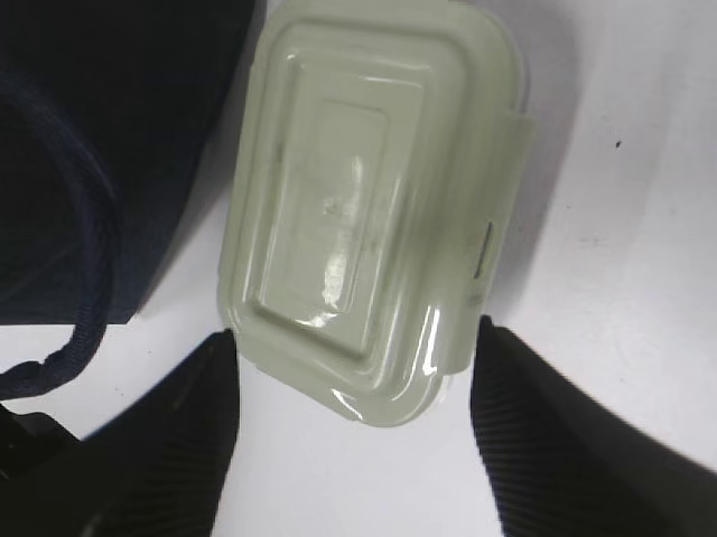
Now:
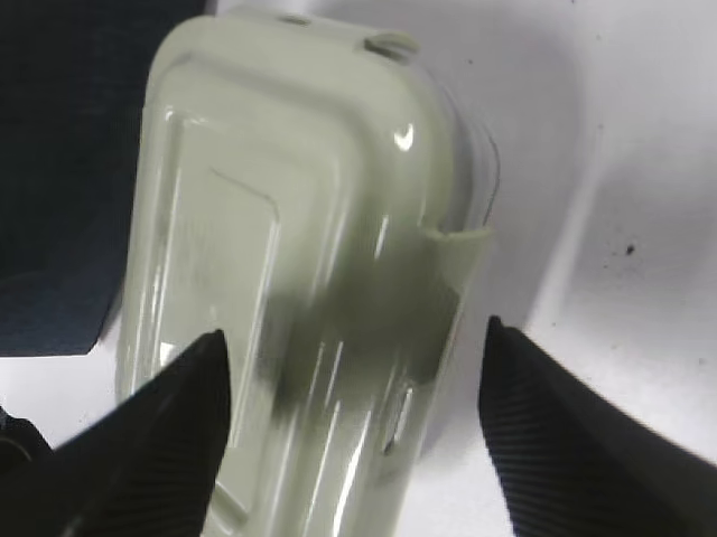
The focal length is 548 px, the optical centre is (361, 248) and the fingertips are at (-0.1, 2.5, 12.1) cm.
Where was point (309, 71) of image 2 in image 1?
[412, 12]
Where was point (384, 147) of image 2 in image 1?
[474, 56]
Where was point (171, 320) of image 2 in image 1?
[288, 220]
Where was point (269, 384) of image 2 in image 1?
[381, 248]
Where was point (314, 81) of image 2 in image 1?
[416, 18]
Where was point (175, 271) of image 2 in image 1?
[291, 180]
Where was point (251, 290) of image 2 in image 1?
[365, 180]
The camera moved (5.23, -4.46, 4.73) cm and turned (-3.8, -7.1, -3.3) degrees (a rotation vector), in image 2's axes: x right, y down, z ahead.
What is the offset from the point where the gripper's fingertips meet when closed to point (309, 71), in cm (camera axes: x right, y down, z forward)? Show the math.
Same point in image 1: (412, 12)
Lens distortion: small
Corrected for the turn = (412, 12) rotated by (3.8, 7.1, 3.3) degrees = (500, -33)
Disparity in x = 500 - 309 = 191 px
Pixels from centre = 500 - 361 = 139 px
Depth = (focal length * move right - pixels from centre * move ahead) / disparity = (548 * 5.23 - 139 * 4.73) / 191 = (2866.04 - 657.47) / 191 = 2208.57 / 191 = 11.6 cm
Right of the camera = (x - centre x) * depth / focal length = (309 - 361) * 11.6 / 548 = -1.1 cm
Down from the camera = (y - centre y) * depth / focal length = (71 - 248) * 11.6 / 548 = -3.7 cm
From the fingertips = (right, down, depth) - fingertips = (-1.1, -3.7, 11.6) - (-0.1, 2.5, 12.1) = (-1.0, -6.2, -0.5) cm
Would the fingertips close on that exact spot? no
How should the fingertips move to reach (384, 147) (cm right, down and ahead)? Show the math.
Same point in image 1: (474, 56)
Lens distortion: small
Corrected for the turn = (474, 56) rotated by (3.8, 7.1, 3.3) degrees = (564, 16)
Disparity in x = 564 - 384 = 180 px
Pixels from centre = 564 - 361 = 203 px
Depth = (focal length * move right - pixels from centre * move ahead) / disparity = (548 * 5.23 - 203 * 4.73) / 180 = (2866.04 - 960.19) / 180 = 1905.85 / 180 = 10.6 cm
Right of the camera = (x - centre x) * depth / focal length = (384 - 361) * 10.6 / 548 = 0.4 cm
Down from the camera = (y - centre y) * depth / focal length = (147 - 248) * 10.6 / 548 = -2.0 cm
From the fingertips = (right, down, depth) - fingertips = (0.4, -2.0, 10.6) - (-0.1, 2.5, 12.1) = (0.5, -4.5, -1.5) cm
Would the fingertips close on that exact spot? no
